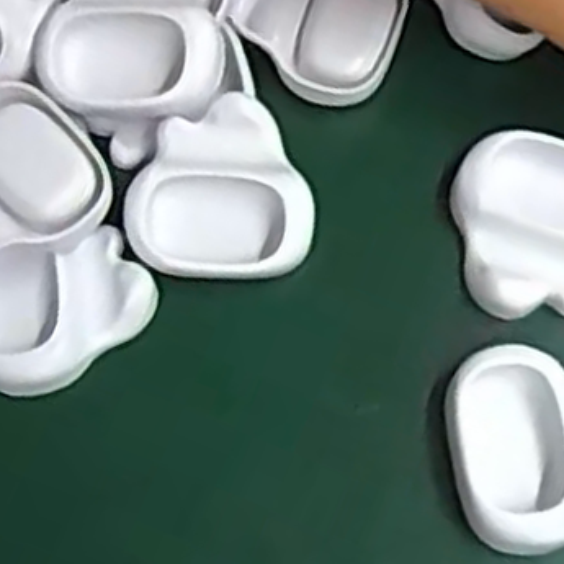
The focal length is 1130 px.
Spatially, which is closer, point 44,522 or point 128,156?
point 44,522

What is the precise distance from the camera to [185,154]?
0.380 m

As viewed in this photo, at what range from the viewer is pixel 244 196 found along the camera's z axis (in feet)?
1.240

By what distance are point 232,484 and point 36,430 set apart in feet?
0.215

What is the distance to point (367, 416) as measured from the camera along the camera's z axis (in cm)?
36.9

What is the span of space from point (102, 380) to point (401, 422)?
0.322ft

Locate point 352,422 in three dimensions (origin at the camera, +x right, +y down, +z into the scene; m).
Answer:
(0.022, 0.045, 0.368)

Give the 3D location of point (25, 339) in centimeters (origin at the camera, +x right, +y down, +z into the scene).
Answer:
(-8.4, 1.9, 36.6)

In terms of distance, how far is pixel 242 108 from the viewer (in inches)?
15.04

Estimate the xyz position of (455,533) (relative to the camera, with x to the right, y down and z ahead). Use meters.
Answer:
(0.053, 0.078, 0.354)

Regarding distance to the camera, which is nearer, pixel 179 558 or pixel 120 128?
pixel 179 558

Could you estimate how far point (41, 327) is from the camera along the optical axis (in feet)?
1.207

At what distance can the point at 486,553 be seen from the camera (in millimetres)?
352

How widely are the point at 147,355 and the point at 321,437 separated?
63 millimetres

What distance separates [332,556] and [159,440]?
0.065m

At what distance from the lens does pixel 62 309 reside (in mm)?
368

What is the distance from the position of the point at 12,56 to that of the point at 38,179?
47 millimetres

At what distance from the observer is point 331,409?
0.369 meters

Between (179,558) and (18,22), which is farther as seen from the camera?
(18,22)

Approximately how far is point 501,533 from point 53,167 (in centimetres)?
18.2

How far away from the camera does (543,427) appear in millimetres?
354
